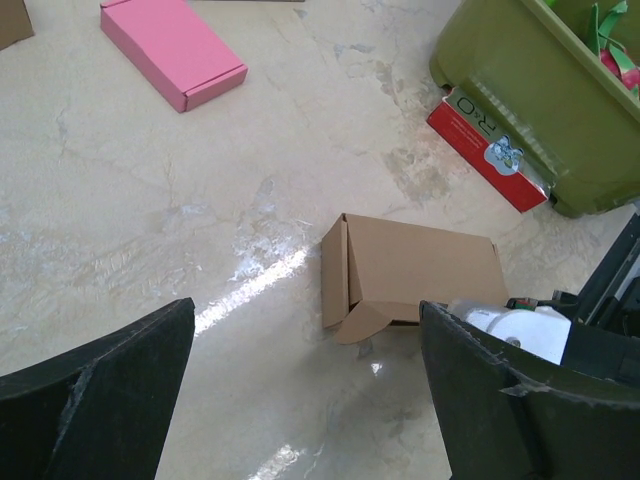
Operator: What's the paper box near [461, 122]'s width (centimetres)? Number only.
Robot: 6.0
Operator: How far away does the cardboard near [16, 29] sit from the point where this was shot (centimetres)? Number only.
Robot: 35.3
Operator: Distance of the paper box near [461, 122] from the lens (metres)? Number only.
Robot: 0.498
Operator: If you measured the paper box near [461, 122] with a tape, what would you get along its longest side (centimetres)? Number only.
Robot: 18.2
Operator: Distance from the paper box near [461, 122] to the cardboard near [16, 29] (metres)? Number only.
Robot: 0.480
